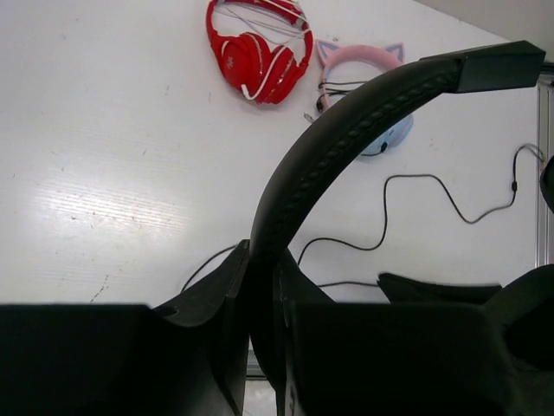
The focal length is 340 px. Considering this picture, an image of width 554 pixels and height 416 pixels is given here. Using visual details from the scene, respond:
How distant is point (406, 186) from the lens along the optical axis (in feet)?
2.09

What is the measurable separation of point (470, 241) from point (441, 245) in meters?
0.08

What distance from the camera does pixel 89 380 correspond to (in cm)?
3.0

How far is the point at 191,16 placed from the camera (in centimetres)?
53.8

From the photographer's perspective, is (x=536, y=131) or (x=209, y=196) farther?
(x=536, y=131)

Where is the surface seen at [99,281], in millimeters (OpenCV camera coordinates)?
(-244, 96, 462)

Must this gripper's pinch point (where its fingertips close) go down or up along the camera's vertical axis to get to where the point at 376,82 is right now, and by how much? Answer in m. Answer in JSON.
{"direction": "up", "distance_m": 0.053}

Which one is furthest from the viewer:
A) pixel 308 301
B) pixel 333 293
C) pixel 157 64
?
pixel 333 293

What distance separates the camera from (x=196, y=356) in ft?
0.17

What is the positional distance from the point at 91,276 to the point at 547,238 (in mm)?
903

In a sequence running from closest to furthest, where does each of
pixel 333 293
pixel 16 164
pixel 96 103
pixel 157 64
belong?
1. pixel 16 164
2. pixel 96 103
3. pixel 157 64
4. pixel 333 293

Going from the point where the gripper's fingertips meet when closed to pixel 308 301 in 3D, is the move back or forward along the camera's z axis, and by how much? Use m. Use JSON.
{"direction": "back", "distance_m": 0.069}

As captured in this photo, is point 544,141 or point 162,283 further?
point 544,141

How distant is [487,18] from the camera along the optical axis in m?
0.71

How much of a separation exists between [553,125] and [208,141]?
2.671 feet

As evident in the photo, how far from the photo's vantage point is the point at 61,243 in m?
0.45

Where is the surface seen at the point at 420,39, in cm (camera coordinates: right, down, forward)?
(29.0, -34.8, 68.2)

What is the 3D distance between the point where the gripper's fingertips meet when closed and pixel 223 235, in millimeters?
380

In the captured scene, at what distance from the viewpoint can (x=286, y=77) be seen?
1.647 feet

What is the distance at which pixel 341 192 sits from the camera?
1.943 feet

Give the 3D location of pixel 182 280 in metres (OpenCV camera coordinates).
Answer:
(-0.139, 0.101, 0.496)

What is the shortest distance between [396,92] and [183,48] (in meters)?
0.52

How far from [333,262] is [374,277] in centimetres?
8.4

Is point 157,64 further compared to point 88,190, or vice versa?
point 157,64

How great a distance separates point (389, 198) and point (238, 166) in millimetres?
285

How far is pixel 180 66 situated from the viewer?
1.722 feet

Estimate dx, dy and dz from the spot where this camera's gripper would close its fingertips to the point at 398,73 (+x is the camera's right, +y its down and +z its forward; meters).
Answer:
(0.039, -0.054, -0.057)
